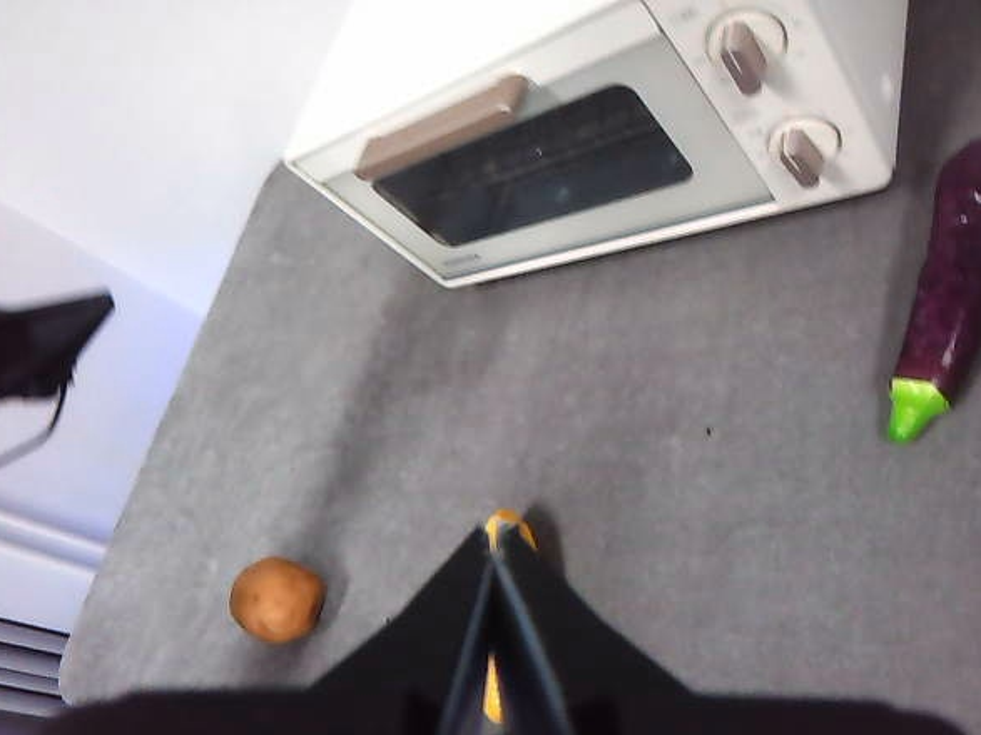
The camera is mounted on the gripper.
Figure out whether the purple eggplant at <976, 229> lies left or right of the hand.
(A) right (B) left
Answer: (A)
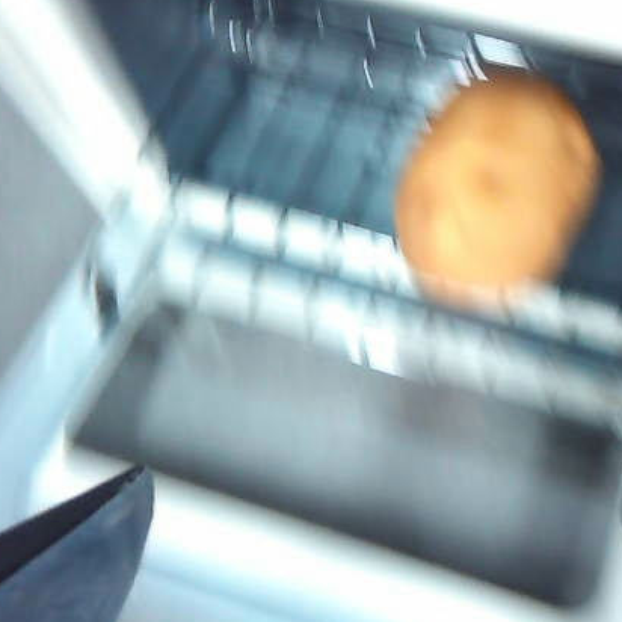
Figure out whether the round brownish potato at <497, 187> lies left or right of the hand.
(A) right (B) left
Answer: (A)
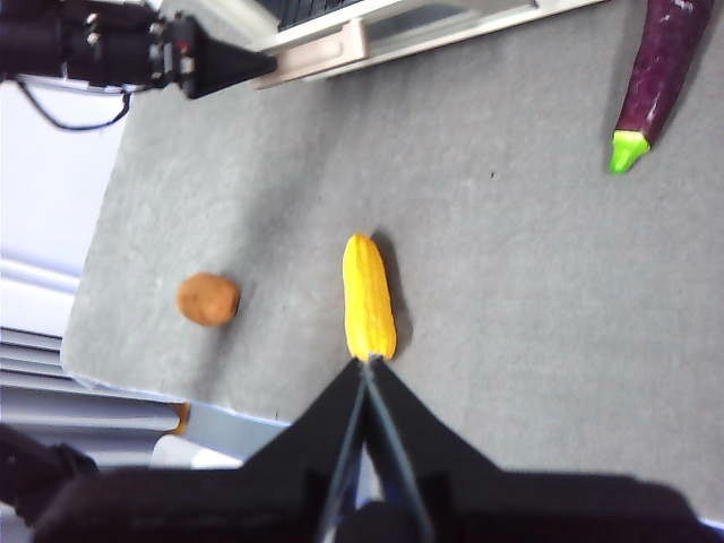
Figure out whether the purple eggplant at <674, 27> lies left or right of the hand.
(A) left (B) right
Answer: (B)
